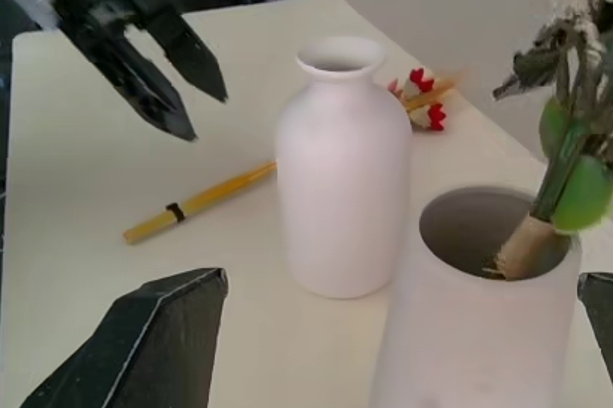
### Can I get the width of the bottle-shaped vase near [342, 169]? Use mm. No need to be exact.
73

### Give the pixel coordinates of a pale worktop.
[81, 169]

